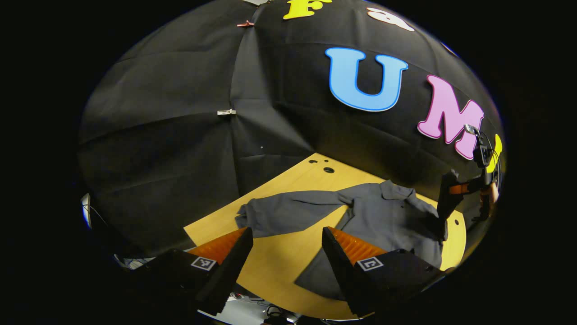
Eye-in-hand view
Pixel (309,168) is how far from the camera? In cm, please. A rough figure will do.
65 centimeters or so.
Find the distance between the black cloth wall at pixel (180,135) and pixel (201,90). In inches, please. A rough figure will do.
It's about 10 inches.
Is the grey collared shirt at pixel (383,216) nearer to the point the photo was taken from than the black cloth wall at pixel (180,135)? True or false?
True
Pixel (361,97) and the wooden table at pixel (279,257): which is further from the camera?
That would be pixel (361,97).
